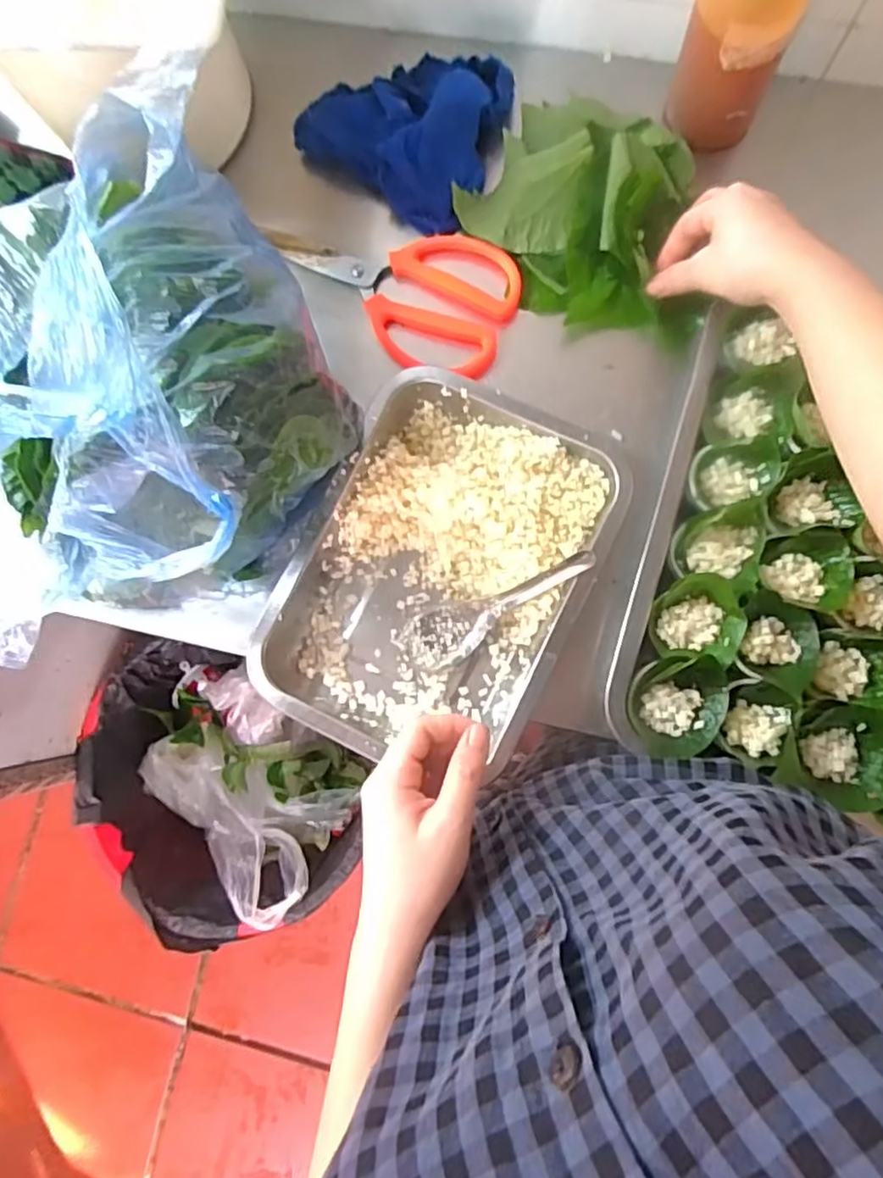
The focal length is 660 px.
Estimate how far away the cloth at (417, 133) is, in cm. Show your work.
Edges: (293, 125), (509, 125)
Real size ≈ 16.5 cm
Size in pixels = 509 − 293 = 216 px
Depth = focal length × real size / size in pixels = 660 × 16.5 / 216 = 50.4 cm
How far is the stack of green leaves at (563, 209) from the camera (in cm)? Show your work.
Edges: (453, 200), (691, 200)
Real size ≈ 17.5 cm
Size in pixels = 691 − 453 = 238 px
Depth = focal length × real size / size in pixels = 660 × 17.5 / 238 = 48.5 cm
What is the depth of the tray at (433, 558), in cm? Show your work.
Edges: (525, 405), (359, 756)
Real size ≈ 27.6 cm
Size in pixels = √((525 − 359)² + (756 − 405)²) = 388 px
Depth = focal length × real size / size in pixels = 660 × 27.6 / 388 = 46.9 cm
